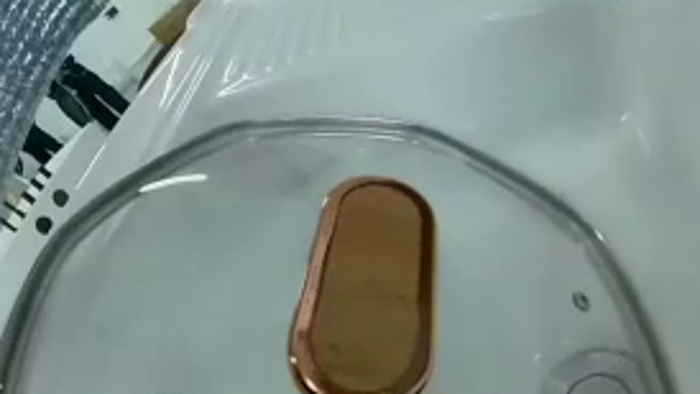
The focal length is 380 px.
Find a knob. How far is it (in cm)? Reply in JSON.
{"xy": [366, 295], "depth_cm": 9.6}
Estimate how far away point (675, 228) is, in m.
0.161
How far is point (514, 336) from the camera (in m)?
0.195
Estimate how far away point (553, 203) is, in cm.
21.6
